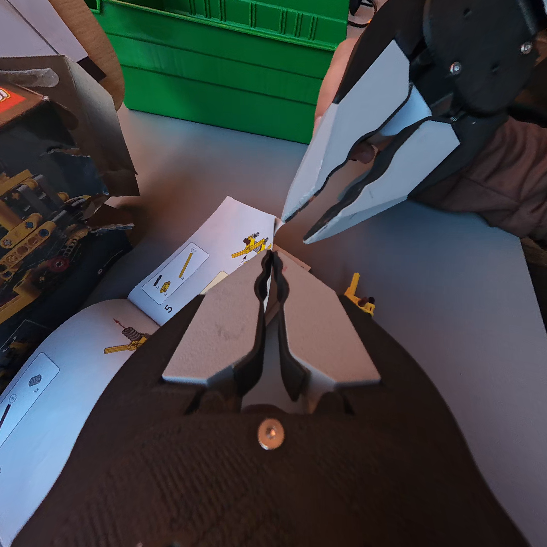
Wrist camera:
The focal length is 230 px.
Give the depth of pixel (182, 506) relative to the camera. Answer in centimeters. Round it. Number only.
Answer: 4
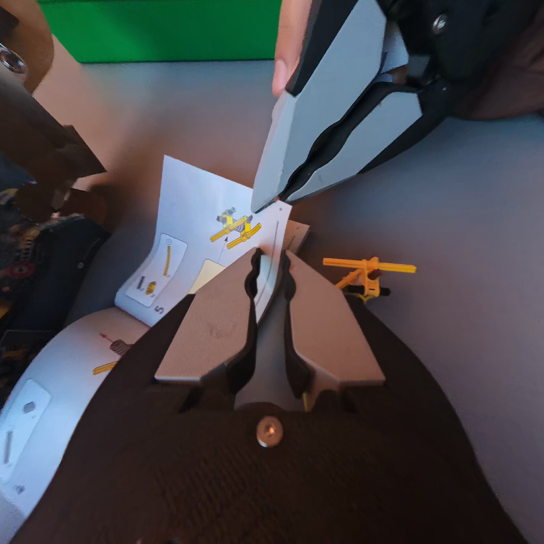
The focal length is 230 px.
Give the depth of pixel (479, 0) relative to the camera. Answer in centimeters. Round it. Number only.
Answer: 9
